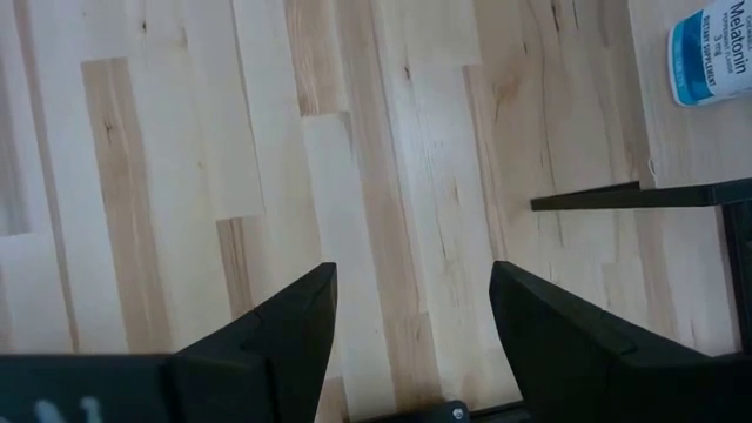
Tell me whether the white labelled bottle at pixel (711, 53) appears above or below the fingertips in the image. above
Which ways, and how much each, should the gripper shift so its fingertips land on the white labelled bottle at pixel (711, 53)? 158 mm right, then 65 mm up, then 111 mm forward
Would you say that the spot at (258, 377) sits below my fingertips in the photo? yes
